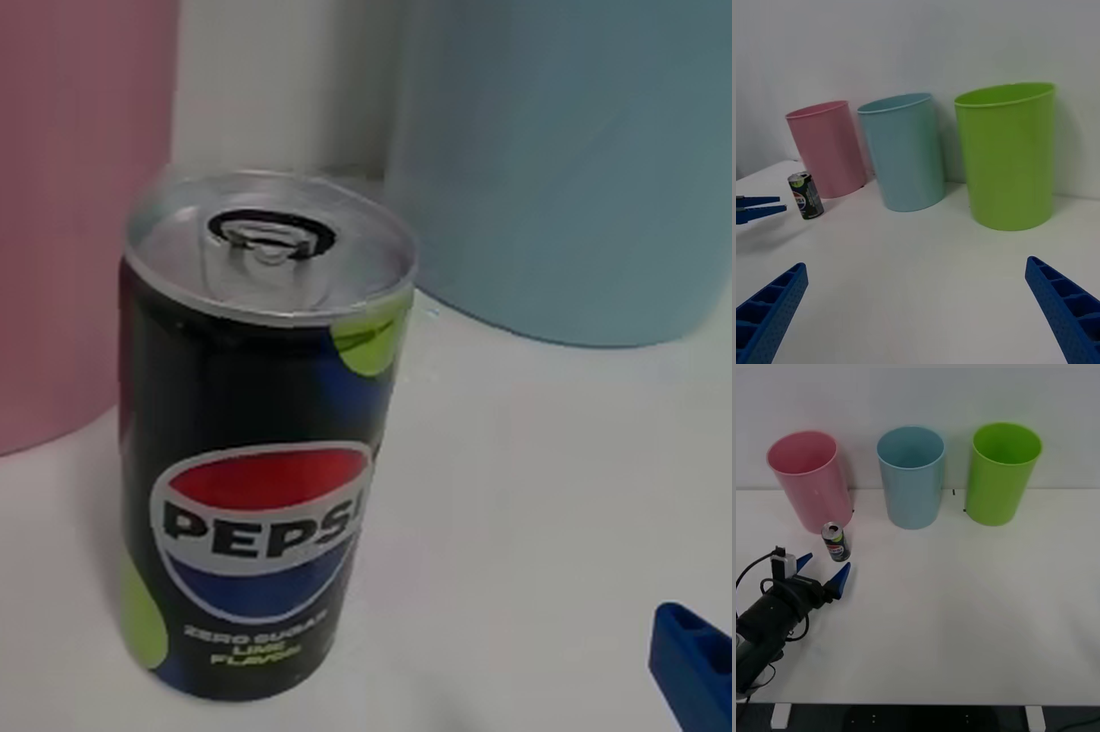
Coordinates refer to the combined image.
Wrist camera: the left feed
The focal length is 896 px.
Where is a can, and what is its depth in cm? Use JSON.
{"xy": [260, 439], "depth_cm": 15.1}
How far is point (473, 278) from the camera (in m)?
0.34
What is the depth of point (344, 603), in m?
0.21
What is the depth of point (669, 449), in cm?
29.5
